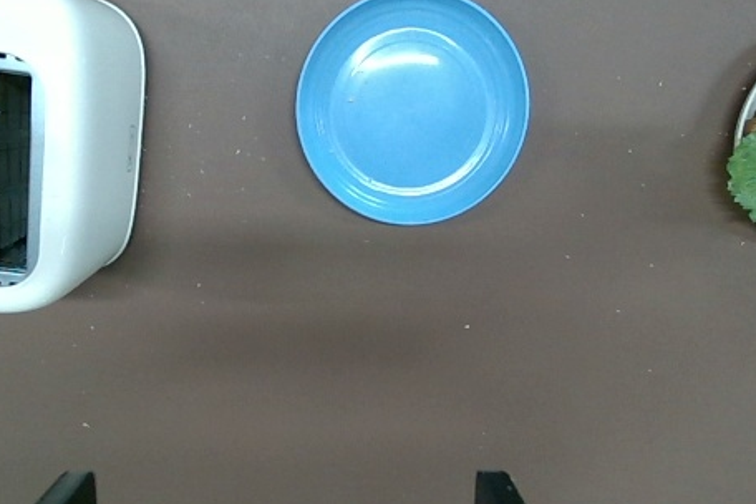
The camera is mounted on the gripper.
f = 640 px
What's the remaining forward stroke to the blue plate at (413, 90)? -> 0.408 m or so.
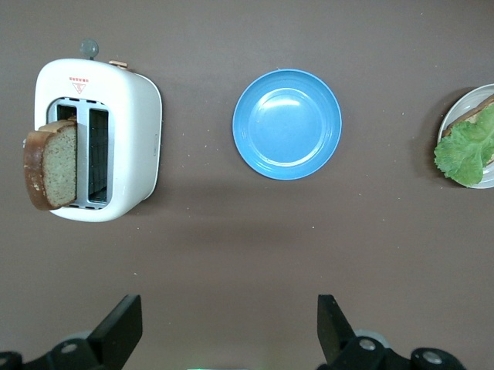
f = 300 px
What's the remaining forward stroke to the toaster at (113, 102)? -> 0.240 m or so.
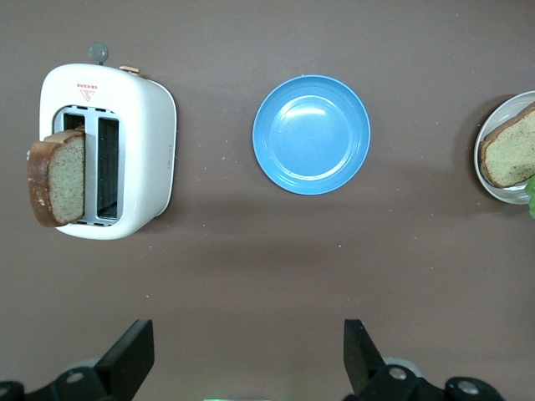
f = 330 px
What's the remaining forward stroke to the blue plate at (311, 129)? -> 0.409 m or so.
